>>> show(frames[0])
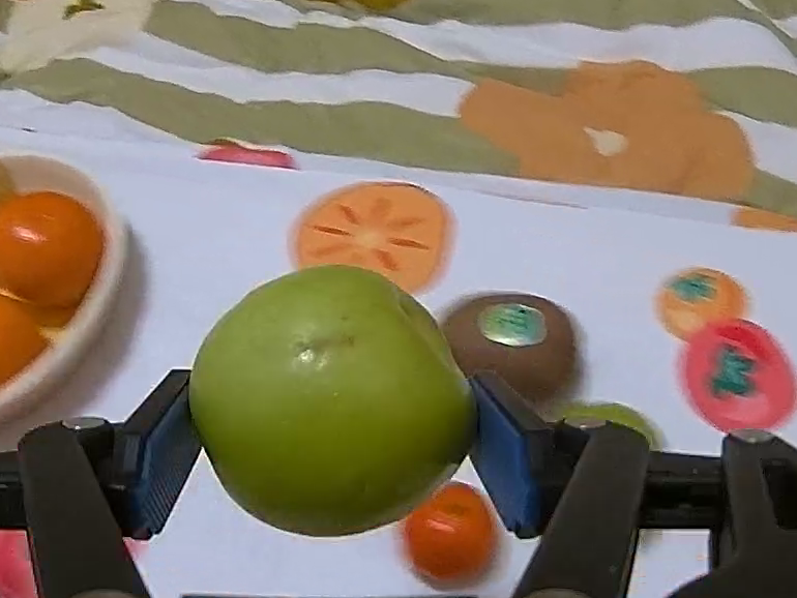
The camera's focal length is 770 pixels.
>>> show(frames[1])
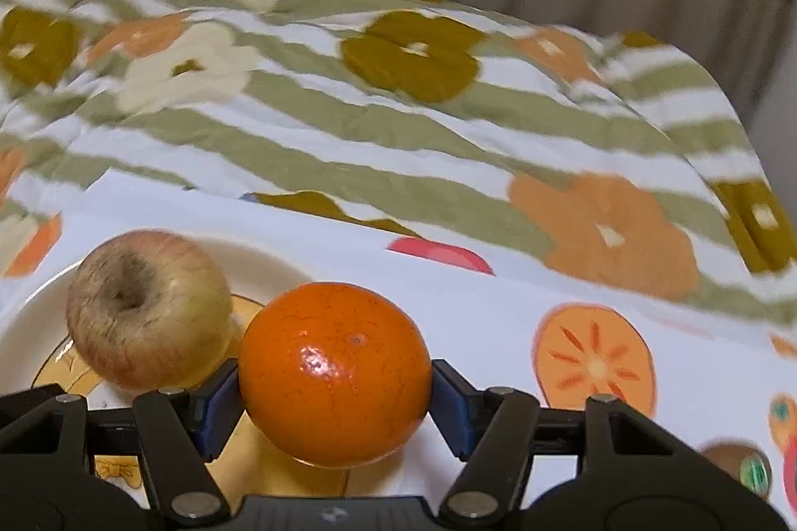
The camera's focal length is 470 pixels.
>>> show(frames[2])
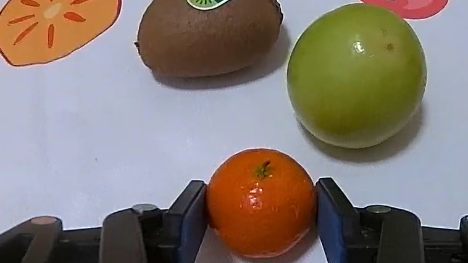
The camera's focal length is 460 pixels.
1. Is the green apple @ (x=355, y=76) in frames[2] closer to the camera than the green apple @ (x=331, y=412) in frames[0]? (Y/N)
N.
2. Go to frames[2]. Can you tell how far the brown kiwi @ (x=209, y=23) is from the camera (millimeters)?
187
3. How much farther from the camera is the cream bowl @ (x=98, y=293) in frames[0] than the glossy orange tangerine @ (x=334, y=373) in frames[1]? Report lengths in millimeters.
236
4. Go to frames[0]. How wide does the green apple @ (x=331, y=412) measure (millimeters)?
44
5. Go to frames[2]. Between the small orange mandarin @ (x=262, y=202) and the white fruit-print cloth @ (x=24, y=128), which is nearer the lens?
small orange mandarin
